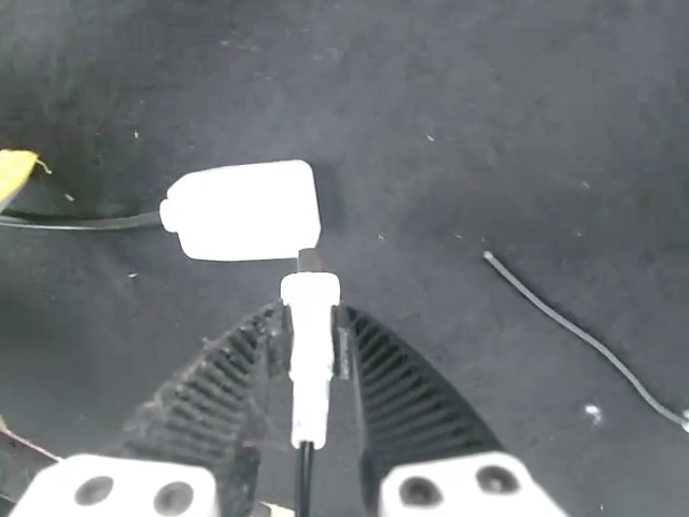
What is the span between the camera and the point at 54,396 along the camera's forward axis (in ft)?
0.774

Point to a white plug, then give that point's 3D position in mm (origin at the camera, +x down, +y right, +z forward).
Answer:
(310,346), at (24, -7, 122)

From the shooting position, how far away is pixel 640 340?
0.668 feet

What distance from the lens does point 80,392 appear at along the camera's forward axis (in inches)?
9.21

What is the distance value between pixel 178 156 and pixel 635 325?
0.191 m

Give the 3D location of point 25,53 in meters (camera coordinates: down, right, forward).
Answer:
(-0.065, -0.103, 0.161)

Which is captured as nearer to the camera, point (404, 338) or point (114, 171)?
point (114, 171)

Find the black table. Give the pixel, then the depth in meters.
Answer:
(518, 129), 0.166 meters

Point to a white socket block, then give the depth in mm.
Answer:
(245,210), 170 mm

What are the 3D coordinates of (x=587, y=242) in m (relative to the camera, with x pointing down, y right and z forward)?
(-0.003, 0.093, 0.185)

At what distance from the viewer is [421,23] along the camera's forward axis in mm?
152

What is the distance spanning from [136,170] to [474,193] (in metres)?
0.124

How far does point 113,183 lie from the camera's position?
0.183 m

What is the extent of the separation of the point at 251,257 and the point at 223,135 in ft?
0.148

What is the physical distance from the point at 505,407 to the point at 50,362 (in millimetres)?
210

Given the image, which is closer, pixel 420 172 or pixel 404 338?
pixel 420 172

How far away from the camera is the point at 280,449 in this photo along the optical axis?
243 mm

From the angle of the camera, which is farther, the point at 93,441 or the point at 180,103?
the point at 93,441

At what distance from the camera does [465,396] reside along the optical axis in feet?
0.729

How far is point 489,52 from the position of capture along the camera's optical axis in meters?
0.155
